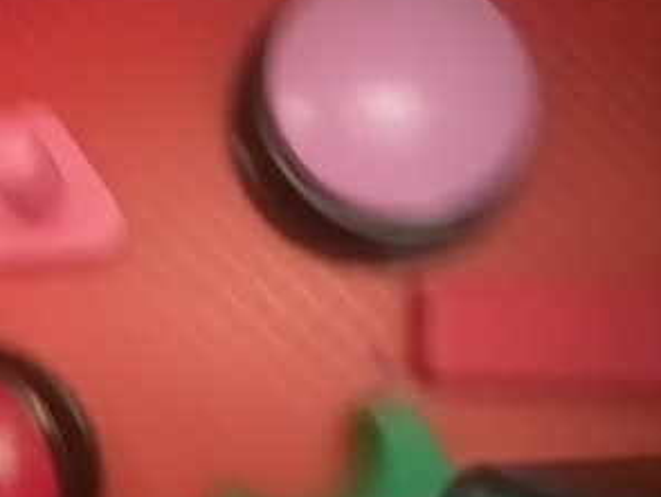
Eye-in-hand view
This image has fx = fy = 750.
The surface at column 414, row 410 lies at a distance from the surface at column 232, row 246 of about 70 millimeters.
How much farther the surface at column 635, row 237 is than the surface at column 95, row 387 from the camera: 34 millimeters.
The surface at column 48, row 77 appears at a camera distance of 225 millimeters.
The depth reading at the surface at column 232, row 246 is 225 millimeters.
